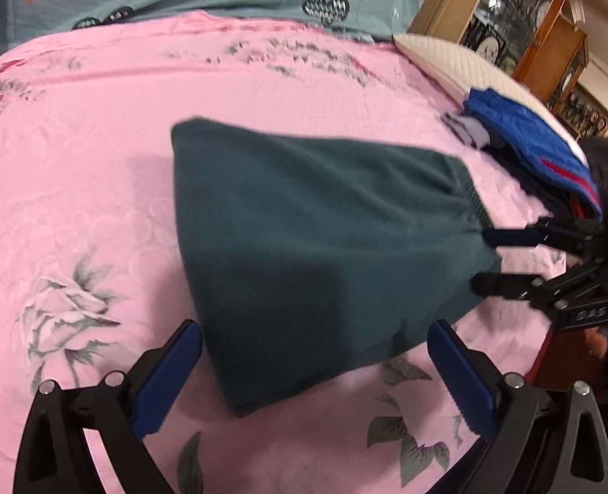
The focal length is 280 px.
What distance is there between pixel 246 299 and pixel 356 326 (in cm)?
5.7

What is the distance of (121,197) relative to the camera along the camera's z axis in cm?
16.8

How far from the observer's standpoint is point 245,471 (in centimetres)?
9.1

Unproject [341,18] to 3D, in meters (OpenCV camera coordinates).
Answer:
(0.101, -0.645, 0.589)

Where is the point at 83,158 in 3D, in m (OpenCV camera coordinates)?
(-0.193, -0.075, 0.177)

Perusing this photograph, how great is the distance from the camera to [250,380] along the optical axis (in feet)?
0.37

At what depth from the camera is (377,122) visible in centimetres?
33.8

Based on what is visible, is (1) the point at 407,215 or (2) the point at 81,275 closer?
(2) the point at 81,275

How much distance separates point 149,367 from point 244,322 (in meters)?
0.06

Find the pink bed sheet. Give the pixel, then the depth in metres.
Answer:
(86, 171), 0.172 metres

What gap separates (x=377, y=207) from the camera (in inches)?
7.21

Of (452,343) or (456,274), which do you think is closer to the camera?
(452,343)

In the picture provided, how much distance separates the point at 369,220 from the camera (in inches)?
6.97

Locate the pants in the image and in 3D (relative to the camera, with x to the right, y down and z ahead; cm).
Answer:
(323, 244), at (1.1, -0.1, 15.6)

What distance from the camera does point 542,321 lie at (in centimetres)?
19.4

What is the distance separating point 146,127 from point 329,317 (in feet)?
0.77

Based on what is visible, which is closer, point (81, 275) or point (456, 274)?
point (81, 275)

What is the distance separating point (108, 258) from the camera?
13.9 centimetres

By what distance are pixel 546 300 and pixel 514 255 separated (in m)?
0.16

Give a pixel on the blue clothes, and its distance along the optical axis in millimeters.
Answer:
(535, 145), 394 millimeters
